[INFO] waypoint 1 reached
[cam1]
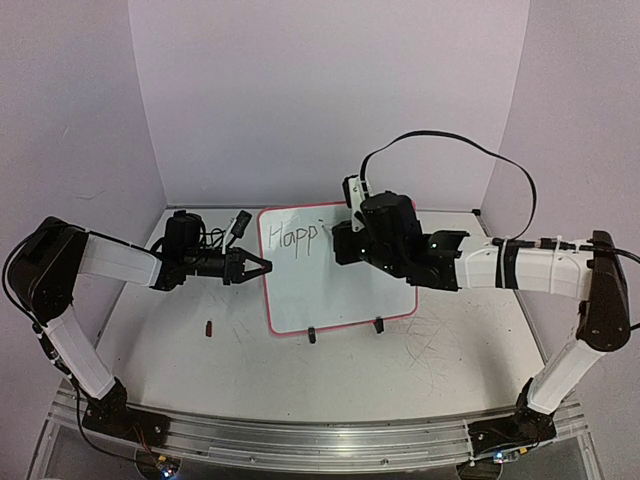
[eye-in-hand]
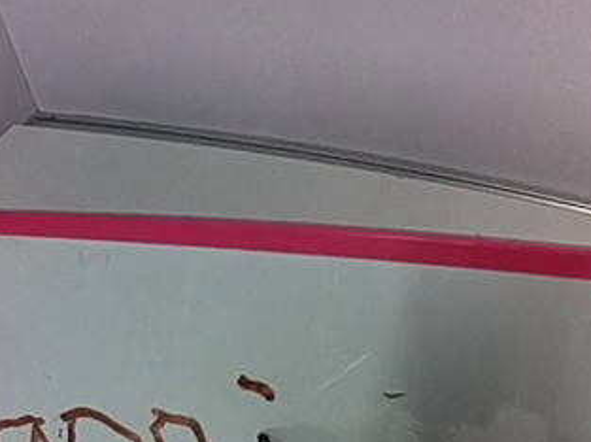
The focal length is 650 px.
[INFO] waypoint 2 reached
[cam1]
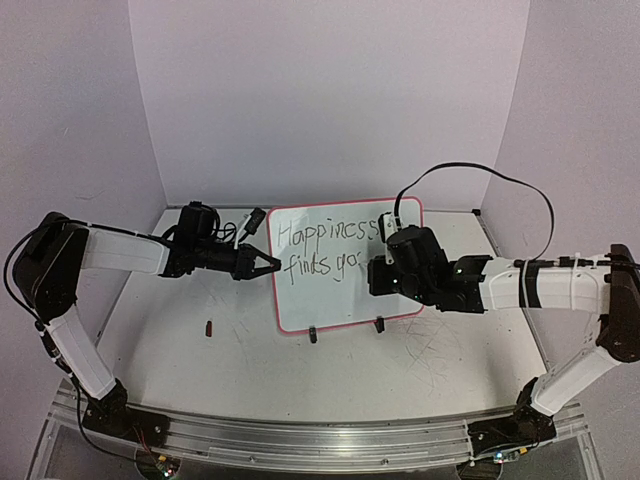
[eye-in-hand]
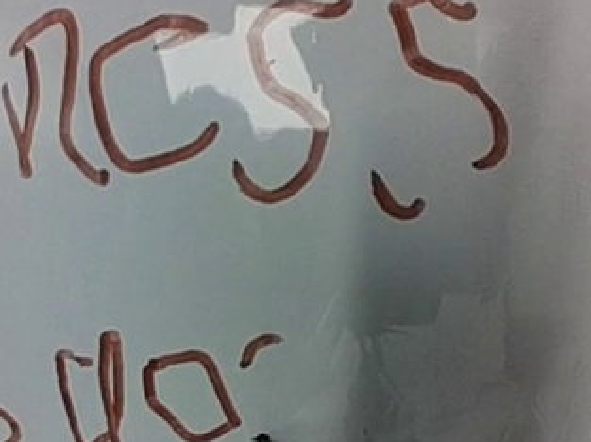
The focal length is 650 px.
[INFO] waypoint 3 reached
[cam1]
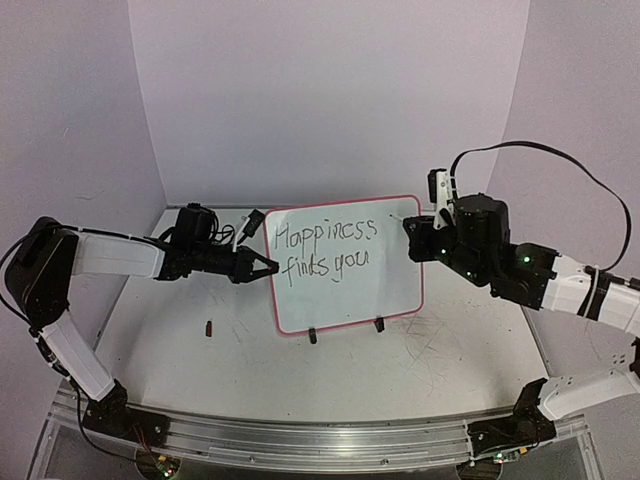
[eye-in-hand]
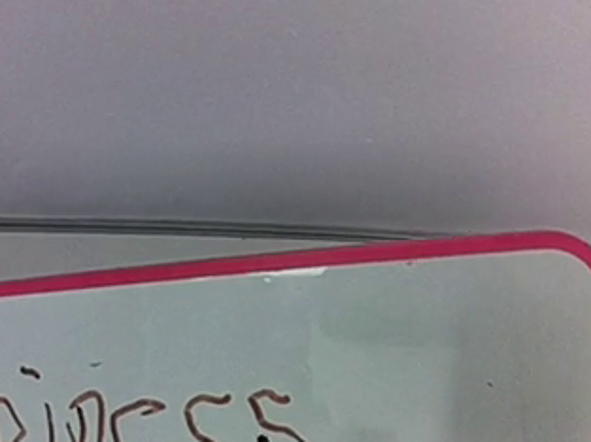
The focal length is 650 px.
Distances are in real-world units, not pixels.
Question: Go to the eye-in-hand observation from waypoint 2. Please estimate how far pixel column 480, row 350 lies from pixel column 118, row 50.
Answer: 0.098 m.

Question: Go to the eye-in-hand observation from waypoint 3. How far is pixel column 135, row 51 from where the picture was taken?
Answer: 0.624 m.

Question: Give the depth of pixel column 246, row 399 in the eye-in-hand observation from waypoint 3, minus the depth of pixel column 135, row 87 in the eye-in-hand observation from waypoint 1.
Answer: -0.491 m.

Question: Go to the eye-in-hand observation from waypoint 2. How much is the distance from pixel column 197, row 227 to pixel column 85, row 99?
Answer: 0.036 m.

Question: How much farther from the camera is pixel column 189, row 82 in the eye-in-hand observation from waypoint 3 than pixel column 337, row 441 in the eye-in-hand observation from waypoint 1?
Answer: 0.485 m.

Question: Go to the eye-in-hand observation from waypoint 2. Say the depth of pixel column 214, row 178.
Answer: 0.130 m.

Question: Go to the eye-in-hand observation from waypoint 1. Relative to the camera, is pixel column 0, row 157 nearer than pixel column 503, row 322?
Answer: No.

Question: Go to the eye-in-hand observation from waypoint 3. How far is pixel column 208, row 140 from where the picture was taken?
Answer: 0.663 m.

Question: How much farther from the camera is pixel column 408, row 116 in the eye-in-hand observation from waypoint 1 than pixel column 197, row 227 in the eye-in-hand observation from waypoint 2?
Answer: 0.451 m.

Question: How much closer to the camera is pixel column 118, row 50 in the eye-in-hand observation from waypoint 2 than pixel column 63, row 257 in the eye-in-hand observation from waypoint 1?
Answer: 0.026 m.

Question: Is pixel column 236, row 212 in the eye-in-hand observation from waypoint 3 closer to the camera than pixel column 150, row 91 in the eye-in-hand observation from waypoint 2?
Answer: No.

